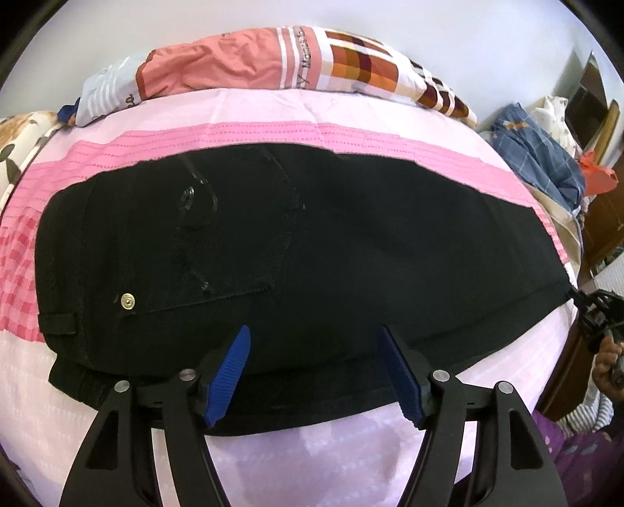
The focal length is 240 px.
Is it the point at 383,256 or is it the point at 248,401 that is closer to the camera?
the point at 248,401

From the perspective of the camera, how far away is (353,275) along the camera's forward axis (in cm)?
16.3

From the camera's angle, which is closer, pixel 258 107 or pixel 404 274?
pixel 404 274

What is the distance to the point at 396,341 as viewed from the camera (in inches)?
3.65

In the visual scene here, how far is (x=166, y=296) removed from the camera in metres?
0.125

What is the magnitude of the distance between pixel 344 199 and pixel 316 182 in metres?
0.027

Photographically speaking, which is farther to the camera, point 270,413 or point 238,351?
point 270,413

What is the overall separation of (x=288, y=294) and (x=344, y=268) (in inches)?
1.72

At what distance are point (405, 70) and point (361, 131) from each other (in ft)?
0.951

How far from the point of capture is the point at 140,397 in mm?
59

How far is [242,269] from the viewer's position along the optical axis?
5.70 inches

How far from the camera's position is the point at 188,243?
0.458ft

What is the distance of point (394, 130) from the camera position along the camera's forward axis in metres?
0.348

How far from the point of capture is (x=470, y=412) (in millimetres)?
58

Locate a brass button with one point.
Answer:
(128, 301)

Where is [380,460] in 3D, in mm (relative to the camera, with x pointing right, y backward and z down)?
(44, -112, 127)

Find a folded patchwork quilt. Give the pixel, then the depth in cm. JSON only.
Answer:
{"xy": [273, 62], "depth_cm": 31.0}

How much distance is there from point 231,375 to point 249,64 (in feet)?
1.517

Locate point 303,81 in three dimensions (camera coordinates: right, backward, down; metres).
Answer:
(-0.018, -0.352, -0.340)

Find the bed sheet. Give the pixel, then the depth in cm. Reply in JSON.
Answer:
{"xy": [273, 117], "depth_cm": 29.4}
